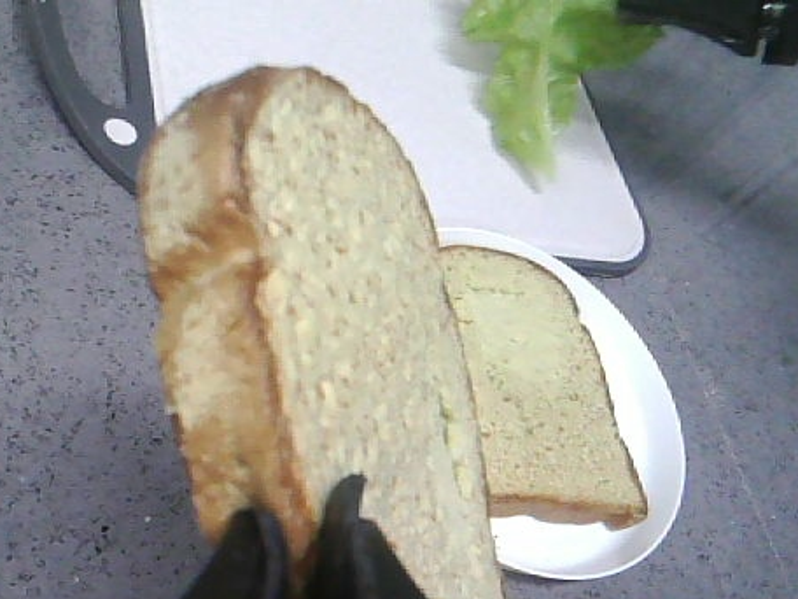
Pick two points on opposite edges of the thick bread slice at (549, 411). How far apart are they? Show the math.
Physical size ≈ 13.7 cm
Edge pixels: (520, 258), (571, 523)
Size in pixels = √((571 - 520)² + (523 - 258)²) = 270 px
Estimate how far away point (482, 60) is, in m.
0.55
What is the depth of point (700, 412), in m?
0.48
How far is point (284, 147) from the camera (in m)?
0.13
